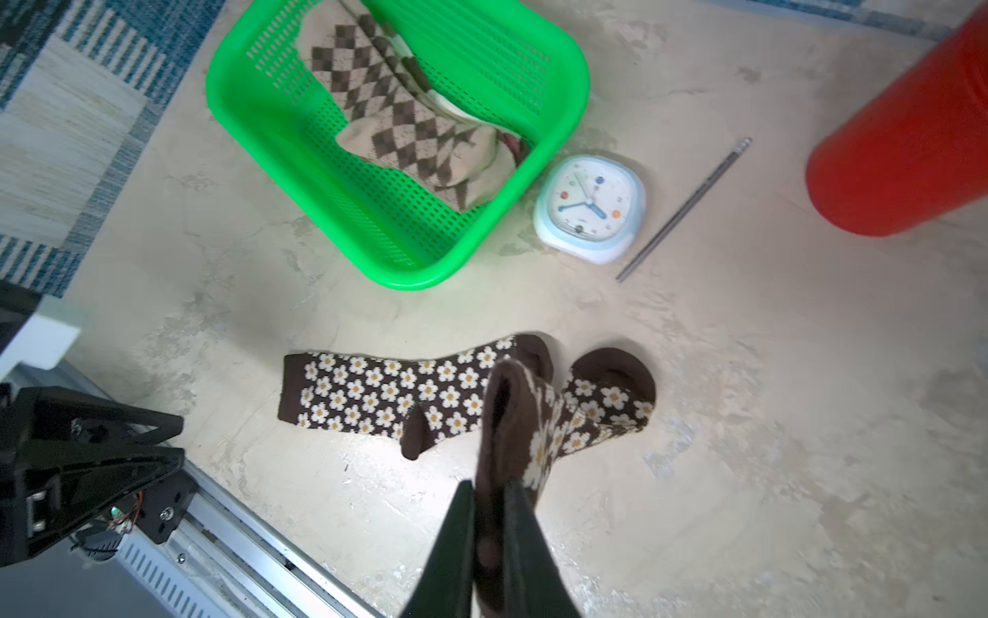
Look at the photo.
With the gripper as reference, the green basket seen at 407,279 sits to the left.
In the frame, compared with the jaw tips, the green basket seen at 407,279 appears higher.
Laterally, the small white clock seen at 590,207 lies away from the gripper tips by 9.9 cm to the right.
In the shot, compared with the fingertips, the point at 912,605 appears lower.
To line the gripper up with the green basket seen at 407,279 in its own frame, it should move 7.1 cm to the left and 2.6 cm down.
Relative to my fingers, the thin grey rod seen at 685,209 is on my right.
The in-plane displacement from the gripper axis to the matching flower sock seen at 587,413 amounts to 9.0 cm to the right and 13.9 cm down.
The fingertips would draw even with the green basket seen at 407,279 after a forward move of 21.2 cm.
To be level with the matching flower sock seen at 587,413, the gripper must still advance 18.6 cm.
